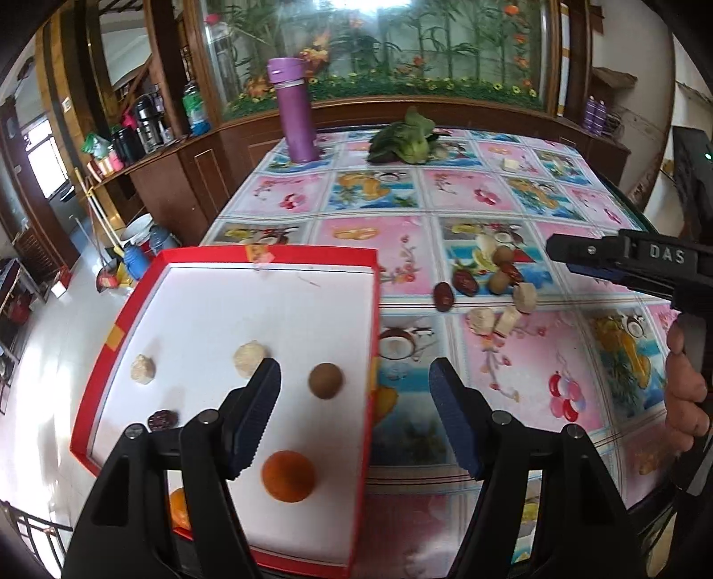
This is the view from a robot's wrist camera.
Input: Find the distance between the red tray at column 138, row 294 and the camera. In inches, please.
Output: I'd say 9.4 in.
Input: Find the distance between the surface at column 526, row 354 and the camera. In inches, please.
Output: I'd say 7.7 in.
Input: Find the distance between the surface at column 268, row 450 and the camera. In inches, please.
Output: I'd say 6.3 in.
